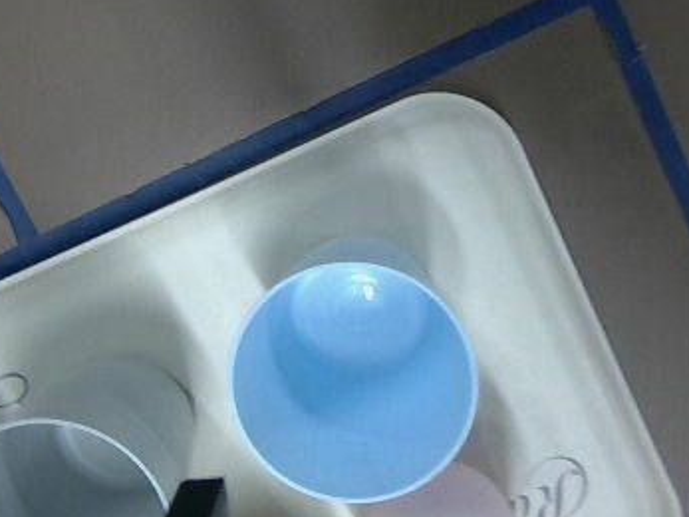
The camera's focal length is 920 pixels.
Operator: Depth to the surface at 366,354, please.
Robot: around 0.370 m
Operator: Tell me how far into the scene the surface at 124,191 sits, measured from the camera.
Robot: around 0.365 m
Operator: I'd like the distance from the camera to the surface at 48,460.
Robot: around 0.365 m
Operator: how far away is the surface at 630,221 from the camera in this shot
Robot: around 0.362 m
